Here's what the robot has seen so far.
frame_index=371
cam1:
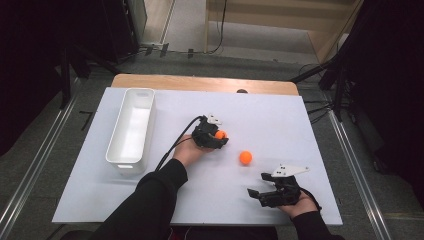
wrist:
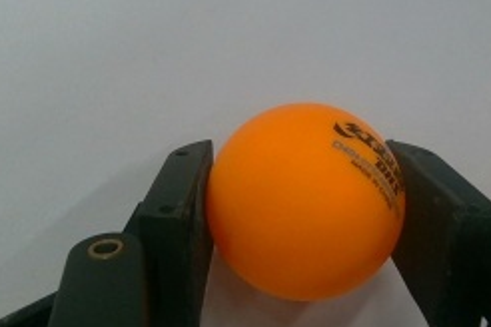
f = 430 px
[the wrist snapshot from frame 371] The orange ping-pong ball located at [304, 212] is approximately 0.034 meters in width.
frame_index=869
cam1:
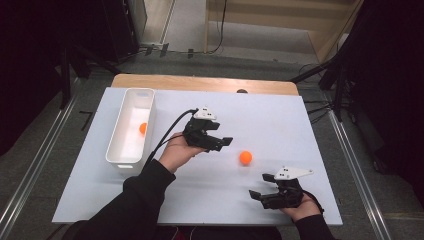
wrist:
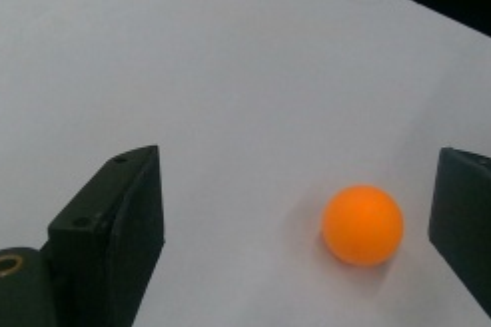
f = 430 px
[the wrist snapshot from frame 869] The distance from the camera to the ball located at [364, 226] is 0.202 meters.
